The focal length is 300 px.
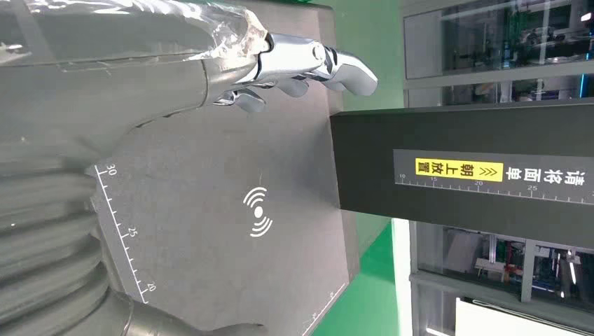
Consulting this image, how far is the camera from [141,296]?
221 millimetres
